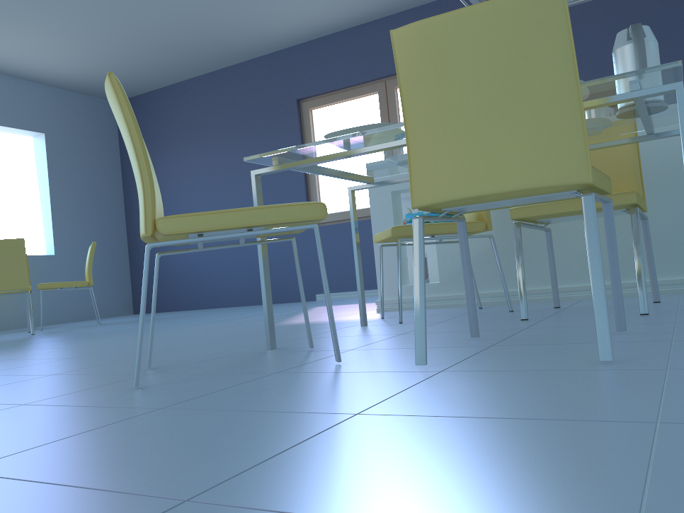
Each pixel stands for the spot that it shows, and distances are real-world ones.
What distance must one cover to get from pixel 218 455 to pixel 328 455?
141mm

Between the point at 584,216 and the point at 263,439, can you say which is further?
the point at 584,216

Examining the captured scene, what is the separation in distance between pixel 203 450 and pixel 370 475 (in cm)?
26

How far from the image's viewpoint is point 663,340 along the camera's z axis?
4.43 ft

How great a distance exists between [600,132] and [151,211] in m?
1.41

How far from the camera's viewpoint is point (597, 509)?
0.49m

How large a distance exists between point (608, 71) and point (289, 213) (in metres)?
4.18

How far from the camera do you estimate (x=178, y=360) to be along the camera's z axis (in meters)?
1.85

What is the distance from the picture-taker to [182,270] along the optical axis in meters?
6.89

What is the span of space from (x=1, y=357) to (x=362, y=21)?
4346 millimetres

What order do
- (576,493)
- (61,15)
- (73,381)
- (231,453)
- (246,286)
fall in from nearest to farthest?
(576,493) → (231,453) → (73,381) → (61,15) → (246,286)

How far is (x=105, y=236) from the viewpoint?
7.02 meters

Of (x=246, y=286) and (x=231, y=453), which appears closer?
(x=231, y=453)

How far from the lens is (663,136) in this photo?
1.95m

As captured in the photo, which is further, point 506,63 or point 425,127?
point 425,127

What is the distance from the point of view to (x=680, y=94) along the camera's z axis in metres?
1.37

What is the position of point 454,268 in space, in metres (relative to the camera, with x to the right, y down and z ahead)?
(0.56, 0.06, 3.10)

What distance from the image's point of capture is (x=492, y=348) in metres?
1.48

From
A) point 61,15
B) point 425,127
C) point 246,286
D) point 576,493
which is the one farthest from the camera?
point 246,286

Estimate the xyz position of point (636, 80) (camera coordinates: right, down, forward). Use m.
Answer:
(0.66, -0.39, 1.41)

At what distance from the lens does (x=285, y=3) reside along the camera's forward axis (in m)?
5.20

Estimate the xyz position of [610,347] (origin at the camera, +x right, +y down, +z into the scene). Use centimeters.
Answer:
(48, 16, 113)

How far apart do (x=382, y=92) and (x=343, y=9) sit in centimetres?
79
